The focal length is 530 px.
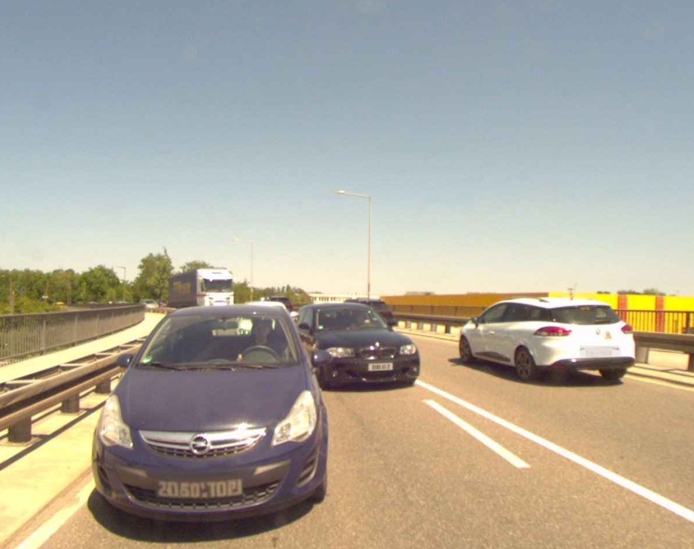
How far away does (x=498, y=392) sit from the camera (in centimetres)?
910

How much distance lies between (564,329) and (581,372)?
678 mm

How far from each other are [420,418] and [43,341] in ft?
29.8

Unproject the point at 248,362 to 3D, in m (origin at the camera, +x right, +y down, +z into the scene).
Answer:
(-1.01, 0.89, 5.19)

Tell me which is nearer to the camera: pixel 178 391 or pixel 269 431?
pixel 269 431

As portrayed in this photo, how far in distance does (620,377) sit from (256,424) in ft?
21.3

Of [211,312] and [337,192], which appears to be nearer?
[337,192]

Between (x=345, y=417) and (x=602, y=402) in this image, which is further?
(x=602, y=402)

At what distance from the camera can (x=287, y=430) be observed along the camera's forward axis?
3.47 m

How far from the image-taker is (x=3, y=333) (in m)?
9.62

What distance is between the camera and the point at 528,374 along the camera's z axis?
9.17 m

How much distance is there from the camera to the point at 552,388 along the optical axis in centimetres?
851

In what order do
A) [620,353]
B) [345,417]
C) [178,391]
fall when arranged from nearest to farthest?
[178,391] < [345,417] < [620,353]

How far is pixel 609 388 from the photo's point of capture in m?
9.37

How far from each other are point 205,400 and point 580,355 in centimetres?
627

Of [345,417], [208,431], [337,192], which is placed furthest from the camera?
[337,192]

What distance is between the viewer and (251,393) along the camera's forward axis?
12.6ft

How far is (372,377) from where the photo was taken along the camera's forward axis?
8.25 m

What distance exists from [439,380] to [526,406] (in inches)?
102

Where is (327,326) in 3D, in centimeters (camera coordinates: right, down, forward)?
(-47, 113, 1150)

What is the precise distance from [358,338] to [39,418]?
5456mm

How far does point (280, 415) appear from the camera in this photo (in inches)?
143

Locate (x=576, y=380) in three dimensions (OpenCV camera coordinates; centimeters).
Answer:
(336, 158, 812)
